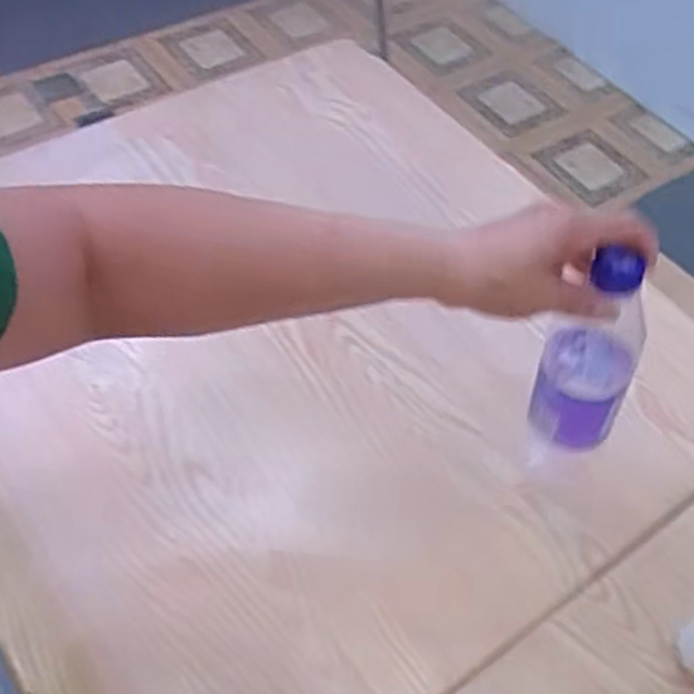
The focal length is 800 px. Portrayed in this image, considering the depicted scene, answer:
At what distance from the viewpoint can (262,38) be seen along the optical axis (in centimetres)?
219.6

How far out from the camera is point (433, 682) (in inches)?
22.33

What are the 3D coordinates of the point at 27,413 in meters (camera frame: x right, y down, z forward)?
(-0.267, 0.056, 0.653)

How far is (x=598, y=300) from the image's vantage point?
492mm

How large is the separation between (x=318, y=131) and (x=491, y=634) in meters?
0.603

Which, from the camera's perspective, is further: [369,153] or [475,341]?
[369,153]

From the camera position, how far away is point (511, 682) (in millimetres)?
569

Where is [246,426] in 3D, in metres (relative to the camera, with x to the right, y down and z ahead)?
(-0.088, 0.069, 0.691)

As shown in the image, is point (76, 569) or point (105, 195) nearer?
point (105, 195)

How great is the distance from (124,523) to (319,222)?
31.0 cm

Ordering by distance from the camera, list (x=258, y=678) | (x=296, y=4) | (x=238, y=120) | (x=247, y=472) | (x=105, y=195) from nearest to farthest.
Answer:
(x=105, y=195) < (x=258, y=678) < (x=247, y=472) < (x=238, y=120) < (x=296, y=4)

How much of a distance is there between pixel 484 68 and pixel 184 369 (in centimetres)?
180.0

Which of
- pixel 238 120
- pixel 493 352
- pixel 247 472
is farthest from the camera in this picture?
pixel 238 120

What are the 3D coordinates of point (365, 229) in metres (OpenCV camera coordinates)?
(0.010, -0.066, 0.455)

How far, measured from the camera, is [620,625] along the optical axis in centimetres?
60.2

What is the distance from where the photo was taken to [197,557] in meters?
0.610

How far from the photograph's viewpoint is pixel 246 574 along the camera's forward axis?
23.88 inches

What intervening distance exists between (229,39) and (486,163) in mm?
1479

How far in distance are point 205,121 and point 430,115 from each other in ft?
0.870

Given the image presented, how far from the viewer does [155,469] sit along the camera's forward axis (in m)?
0.651

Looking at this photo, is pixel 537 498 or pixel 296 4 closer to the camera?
pixel 537 498

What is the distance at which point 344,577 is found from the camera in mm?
612

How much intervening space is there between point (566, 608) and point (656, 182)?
6.045 feet
